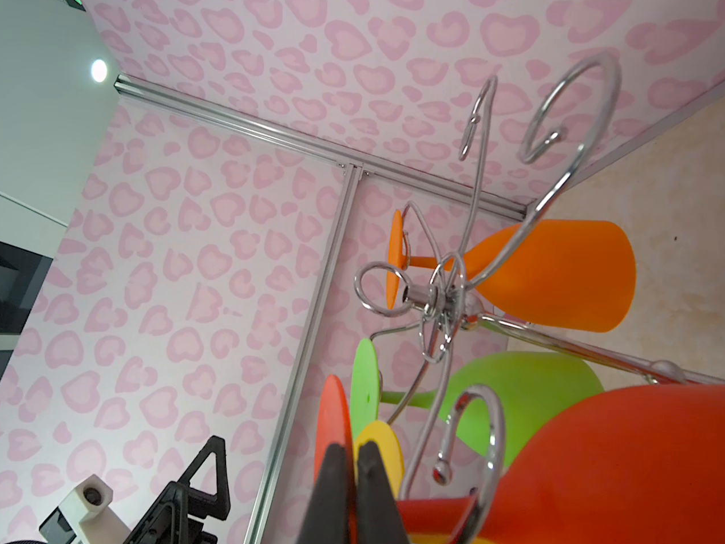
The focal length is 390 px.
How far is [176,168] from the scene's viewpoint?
823 mm

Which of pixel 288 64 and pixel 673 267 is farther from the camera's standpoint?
pixel 288 64

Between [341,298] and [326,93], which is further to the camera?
[341,298]

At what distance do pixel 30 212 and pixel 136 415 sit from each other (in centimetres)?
195.4

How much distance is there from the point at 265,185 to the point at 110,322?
1.347 ft

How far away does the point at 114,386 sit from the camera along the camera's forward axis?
74.8 cm

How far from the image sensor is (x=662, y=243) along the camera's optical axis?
0.483m

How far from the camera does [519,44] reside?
1.639 feet

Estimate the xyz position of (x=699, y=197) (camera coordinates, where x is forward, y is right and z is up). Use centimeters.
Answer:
(44.8, 38.1, 8.1)

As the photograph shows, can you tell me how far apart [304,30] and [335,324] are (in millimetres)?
520

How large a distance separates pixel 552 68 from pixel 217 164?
0.667m

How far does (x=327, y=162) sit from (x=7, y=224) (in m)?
2.036

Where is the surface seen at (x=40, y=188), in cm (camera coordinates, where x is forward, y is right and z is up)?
(201.3, -177.4, 43.5)

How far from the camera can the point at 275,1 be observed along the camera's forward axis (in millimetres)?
539

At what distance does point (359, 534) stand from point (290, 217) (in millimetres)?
803

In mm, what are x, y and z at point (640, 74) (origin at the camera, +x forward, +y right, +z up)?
(494, 355, 238)

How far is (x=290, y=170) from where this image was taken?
85.8 centimetres

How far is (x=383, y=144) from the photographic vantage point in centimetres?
80.9

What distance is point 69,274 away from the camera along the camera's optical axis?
766mm

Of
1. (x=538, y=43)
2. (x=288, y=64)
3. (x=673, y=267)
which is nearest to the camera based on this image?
(x=673, y=267)

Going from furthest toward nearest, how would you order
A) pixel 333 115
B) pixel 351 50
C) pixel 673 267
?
1. pixel 333 115
2. pixel 351 50
3. pixel 673 267

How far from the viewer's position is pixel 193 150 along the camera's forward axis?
83.2 cm

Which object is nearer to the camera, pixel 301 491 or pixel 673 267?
pixel 673 267
